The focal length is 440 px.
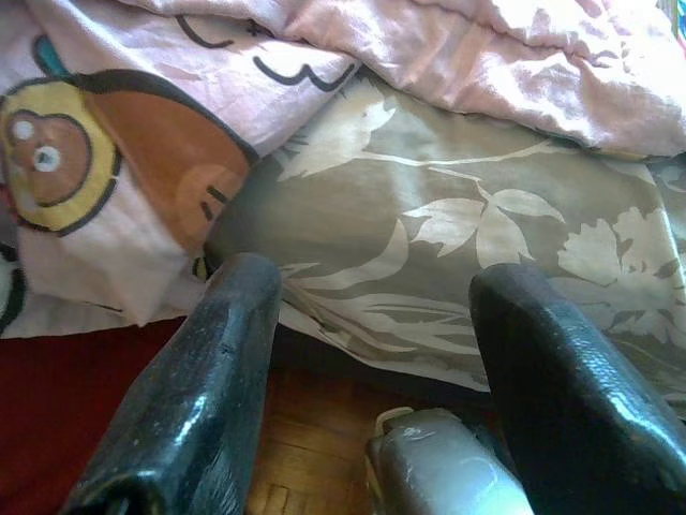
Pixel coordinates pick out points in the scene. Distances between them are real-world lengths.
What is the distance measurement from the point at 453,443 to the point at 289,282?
15.8 cm

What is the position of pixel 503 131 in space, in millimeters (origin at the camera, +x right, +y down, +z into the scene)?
(95, -75, 253)

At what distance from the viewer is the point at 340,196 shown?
0.264 m

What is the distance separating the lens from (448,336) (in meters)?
0.335

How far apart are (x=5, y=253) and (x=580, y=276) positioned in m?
0.362

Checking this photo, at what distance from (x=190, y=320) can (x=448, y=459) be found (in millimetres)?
210

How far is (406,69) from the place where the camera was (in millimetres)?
256

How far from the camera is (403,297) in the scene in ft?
0.998

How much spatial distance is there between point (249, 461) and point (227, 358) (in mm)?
22

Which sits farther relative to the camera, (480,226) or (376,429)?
(376,429)

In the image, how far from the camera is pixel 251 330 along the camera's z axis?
6.9 cm

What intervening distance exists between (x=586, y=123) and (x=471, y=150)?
64mm

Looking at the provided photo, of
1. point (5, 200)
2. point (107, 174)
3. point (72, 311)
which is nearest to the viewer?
point (107, 174)

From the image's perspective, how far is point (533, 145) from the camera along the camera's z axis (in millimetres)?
250

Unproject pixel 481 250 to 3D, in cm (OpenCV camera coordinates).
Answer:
(8.5, -0.5, 26.0)

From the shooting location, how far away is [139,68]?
218mm

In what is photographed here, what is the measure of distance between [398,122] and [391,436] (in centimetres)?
19.7

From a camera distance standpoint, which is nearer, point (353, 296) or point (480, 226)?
point (480, 226)

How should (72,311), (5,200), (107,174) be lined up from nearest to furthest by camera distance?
(107,174) → (5,200) → (72,311)

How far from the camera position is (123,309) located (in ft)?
0.855

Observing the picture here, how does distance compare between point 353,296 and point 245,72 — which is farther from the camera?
point 353,296

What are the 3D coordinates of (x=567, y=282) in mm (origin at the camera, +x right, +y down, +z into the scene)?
(137, 15, 260)

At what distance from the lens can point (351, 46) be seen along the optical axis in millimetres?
249
